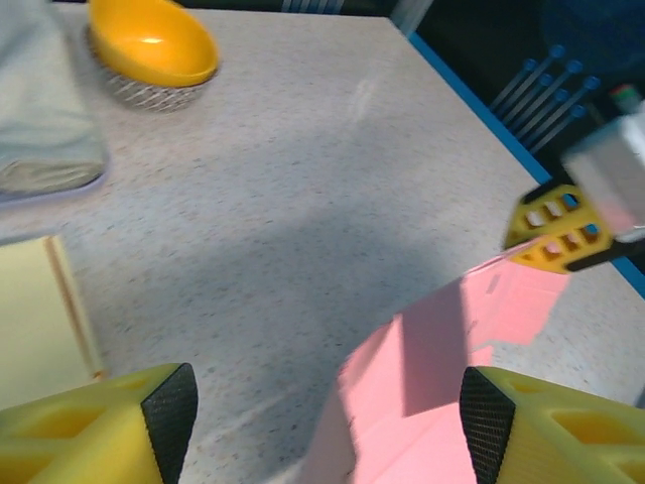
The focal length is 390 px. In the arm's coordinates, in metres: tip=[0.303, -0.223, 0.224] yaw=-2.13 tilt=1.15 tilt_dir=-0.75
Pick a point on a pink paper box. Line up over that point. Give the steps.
Pink paper box: pixel (478, 312)
Spot straight below the gripper: (200, 474)
Offset right in the image: about 0.168 m
Offset up in the image: about 0.104 m
Image right, in the arm's axes = (cos(yaw), sin(yaw)) = (cos(-2.13), sin(-2.13)) = (-0.531, -0.848)
Image up, in the arm's axes = (-sin(yaw), cos(yaw)) = (0.848, -0.531)
Move = offset right * image right + offset up * image up = 0.168 * (-0.531, -0.848) + 0.104 * (0.848, -0.531) = (-0.001, -0.198) m
New position = tip + move = (0.303, -0.223) + (-0.001, -0.198) = (0.302, -0.421) m
Distance to move = sqrt((-0.001)^2 + (-0.198)^2) = 0.198 m
Lined up already (within 0.02 m)? 0.198 >= 0.02, so no
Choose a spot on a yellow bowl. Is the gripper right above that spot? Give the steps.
Yellow bowl: pixel (151, 40)
Spot straight below the gripper: (200, 474)
Offset right in the image: about -0.125 m
Offset up in the image: about 0.356 m
Image right, in the arm's axes = (cos(yaw), sin(yaw)) = (cos(-2.13), sin(-2.13)) = (-0.531, -0.848)
Image up, in the arm's axes = (-sin(yaw), cos(yaw)) = (0.848, -0.531)
Move = offset right * image right + offset up * image up = -0.125 * (-0.531, -0.848) + 0.356 * (0.848, -0.531) = (0.368, -0.083) m
New position = tip + move = (0.303, -0.223) + (0.368, -0.083) = (0.671, -0.306) m
Distance to move = sqrt(0.368^2 + (-0.083)^2) = 0.377 m
Lined up (within 0.02 m)? 0.377 >= 0.02, so no
